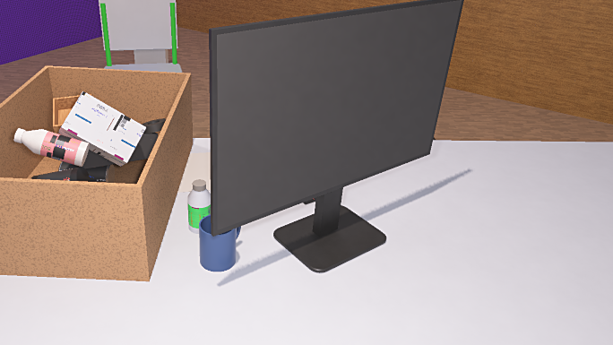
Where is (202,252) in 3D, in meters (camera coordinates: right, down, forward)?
(-0.212, 0.162, 1.058)

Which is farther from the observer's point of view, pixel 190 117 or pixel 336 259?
pixel 190 117

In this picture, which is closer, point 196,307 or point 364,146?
point 196,307

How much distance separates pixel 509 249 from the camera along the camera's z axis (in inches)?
48.17

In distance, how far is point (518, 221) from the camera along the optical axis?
1326mm

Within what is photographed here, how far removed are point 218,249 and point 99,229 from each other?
0.23 meters

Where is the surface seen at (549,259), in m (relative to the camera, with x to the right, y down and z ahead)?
(0.538, 0.193, 1.205)

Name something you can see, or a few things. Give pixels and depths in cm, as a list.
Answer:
- mug (217, 247): 103.6 cm
- monitor (323, 116): 100.3 cm
- box (102, 129): 114.7 cm
- bottle (198, 204): 113.2 cm

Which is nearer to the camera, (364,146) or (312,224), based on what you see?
(364,146)

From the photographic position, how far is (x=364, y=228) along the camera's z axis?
1227mm

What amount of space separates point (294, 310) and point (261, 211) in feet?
0.65

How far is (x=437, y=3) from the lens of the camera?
1.08 metres

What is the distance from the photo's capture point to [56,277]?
39.78 inches

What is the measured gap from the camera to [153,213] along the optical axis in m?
1.03

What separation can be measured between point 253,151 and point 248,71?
152 millimetres

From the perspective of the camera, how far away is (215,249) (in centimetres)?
103.9

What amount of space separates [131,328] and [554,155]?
4.417ft

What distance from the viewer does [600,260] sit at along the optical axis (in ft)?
4.00
